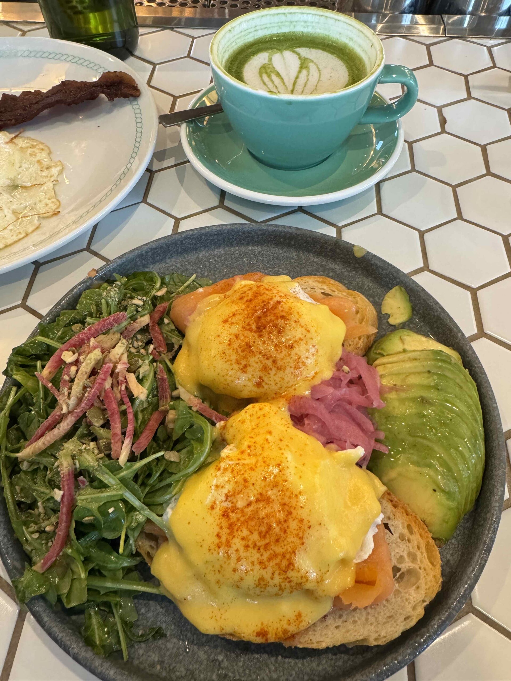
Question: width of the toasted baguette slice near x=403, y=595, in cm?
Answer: Just about 6.8 cm.

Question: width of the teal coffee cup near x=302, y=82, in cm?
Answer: Just about 10.3 cm.

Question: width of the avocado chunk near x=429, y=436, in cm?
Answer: Just about 5.3 cm.

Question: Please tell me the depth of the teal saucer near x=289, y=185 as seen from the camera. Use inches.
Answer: Roughly 14.5 in.

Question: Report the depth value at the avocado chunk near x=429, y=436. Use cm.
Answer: Its depth is about 26.7 cm.

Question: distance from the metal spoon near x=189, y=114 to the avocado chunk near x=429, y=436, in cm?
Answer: About 27.0 cm apart.

